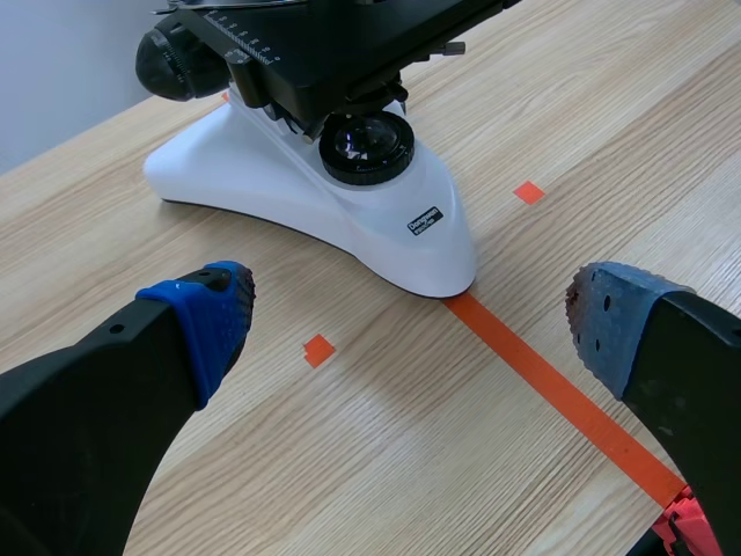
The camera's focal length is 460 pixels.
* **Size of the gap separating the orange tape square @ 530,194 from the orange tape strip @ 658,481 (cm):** 10.2 cm
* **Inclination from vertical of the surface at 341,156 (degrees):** 77 degrees
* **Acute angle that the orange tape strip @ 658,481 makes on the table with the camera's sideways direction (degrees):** 51 degrees
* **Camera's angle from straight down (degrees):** 34 degrees
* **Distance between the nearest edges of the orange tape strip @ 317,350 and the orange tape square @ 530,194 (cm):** 19.7 cm
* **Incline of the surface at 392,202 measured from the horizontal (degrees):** 36 degrees
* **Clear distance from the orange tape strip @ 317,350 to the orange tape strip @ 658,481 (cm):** 8.6 cm
